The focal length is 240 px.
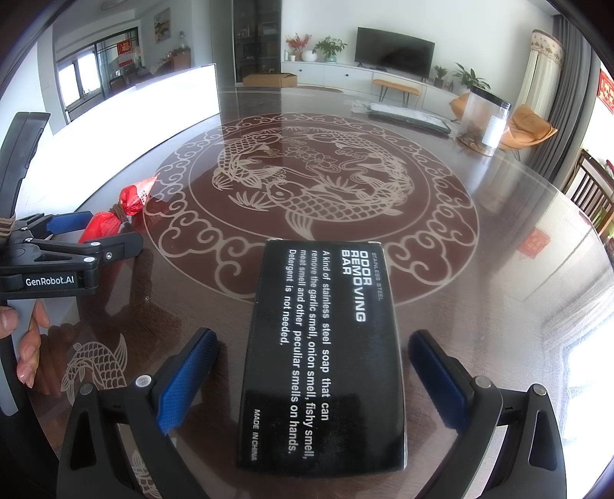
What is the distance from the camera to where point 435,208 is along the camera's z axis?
192 mm

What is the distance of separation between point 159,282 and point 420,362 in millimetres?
163

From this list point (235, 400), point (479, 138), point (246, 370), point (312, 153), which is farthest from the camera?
point (479, 138)

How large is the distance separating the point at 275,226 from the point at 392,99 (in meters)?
2.721

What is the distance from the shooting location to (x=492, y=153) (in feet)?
1.014

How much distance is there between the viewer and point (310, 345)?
0.276 feet

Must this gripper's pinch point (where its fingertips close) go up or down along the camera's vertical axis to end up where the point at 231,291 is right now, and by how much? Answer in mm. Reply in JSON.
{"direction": "up", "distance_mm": 20}

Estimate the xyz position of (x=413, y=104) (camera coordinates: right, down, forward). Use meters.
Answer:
(1.121, -1.742, 1.986)

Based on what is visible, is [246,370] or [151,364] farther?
[151,364]

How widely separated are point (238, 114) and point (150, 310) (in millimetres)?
360

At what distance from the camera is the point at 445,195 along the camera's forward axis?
0.209 meters

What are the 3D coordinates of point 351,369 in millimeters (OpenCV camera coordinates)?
(15, 38, 79)

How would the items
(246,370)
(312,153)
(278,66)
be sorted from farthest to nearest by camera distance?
(278,66) → (312,153) → (246,370)

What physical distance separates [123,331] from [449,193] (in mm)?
309

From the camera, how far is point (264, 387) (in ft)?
0.239

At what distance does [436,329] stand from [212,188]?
0.694 feet

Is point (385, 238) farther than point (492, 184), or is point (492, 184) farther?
point (492, 184)

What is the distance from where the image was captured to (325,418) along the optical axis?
0.220ft

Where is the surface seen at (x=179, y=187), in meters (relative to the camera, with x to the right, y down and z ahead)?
(-0.131, -0.076, 0.200)

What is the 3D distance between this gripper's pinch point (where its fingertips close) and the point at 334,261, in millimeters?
43

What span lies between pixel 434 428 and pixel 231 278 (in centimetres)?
14.8

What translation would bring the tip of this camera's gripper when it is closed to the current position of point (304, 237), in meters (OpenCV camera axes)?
(-0.006, -0.055, 0.034)

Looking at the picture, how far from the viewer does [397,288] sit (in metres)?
0.141

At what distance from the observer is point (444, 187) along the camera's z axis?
218mm

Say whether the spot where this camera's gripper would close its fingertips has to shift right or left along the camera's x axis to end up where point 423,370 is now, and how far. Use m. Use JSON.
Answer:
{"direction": "right", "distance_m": 0.050}

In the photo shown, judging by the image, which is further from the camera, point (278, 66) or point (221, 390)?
point (278, 66)

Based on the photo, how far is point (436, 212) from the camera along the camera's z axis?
0.621 feet
